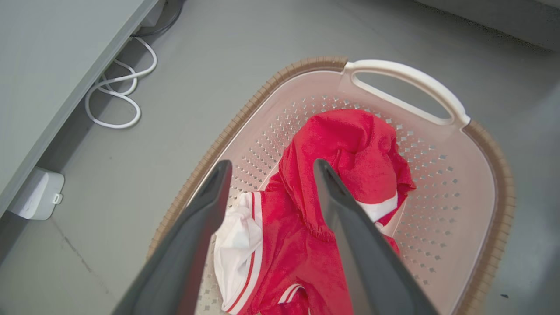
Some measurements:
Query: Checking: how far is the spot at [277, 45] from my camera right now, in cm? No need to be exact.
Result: 41
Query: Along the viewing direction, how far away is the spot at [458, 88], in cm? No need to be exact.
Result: 33
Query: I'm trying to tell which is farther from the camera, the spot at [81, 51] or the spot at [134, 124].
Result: spot at [134, 124]
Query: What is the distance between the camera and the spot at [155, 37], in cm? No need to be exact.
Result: 48
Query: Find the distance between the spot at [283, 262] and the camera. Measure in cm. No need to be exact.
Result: 24
